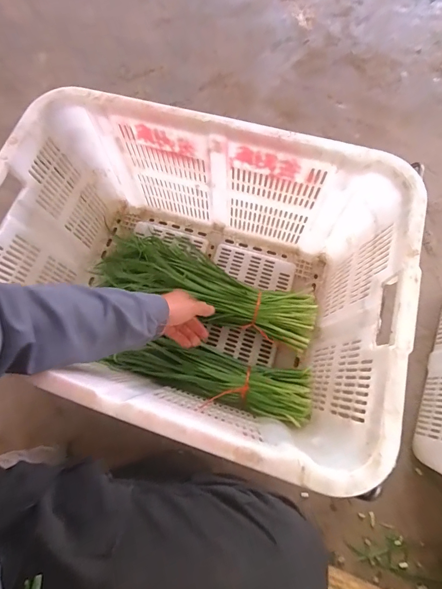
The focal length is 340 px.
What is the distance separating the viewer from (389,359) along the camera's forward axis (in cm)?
45.6

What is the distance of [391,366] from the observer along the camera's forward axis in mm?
450

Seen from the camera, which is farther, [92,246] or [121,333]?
[92,246]

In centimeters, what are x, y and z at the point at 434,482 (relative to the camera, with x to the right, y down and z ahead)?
(42.4, 36.5, 76.2)

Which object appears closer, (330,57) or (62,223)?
(62,223)

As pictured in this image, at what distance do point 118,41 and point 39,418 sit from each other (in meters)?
1.364

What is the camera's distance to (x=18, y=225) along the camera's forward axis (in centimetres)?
59.5

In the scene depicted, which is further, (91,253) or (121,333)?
(91,253)

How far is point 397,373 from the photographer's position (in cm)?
44.4

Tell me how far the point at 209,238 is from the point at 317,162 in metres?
0.382

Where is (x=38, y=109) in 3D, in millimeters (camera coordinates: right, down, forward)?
(-309, -315, 533)

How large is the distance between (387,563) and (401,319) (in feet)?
1.774

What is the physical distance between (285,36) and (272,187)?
0.791 meters

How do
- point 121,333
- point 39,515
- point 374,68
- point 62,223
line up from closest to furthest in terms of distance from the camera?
point 39,515 < point 121,333 < point 62,223 < point 374,68

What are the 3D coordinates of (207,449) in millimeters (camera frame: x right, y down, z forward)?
(-17, 176, 433)

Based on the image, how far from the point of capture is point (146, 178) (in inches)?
30.13

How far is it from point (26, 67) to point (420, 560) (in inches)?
65.82

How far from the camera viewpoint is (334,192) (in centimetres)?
61.7

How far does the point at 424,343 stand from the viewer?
81.8cm

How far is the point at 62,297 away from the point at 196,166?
1.227 feet

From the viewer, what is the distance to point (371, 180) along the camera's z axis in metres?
0.543

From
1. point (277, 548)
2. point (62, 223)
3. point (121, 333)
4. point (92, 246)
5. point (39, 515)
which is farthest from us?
point (92, 246)

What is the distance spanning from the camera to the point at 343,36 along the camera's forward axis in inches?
42.48
